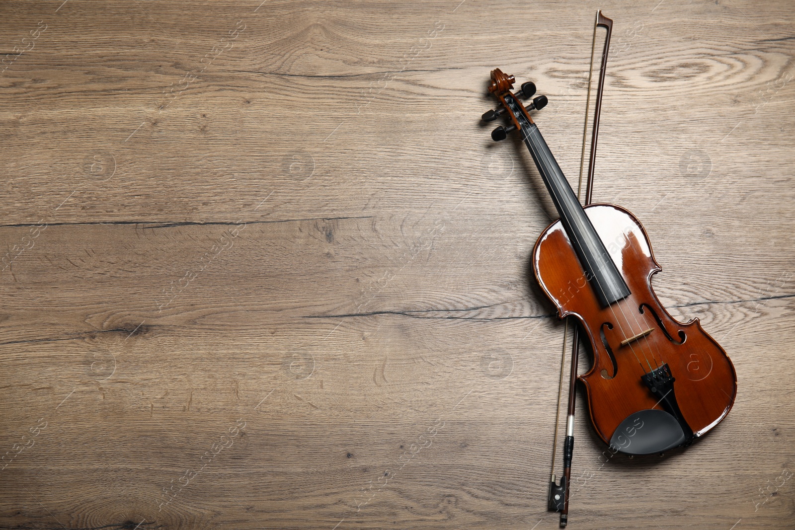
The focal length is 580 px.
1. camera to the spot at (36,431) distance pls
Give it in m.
0.900
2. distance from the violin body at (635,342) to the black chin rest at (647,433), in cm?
13.0
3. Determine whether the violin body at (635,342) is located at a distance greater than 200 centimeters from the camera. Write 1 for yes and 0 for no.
0
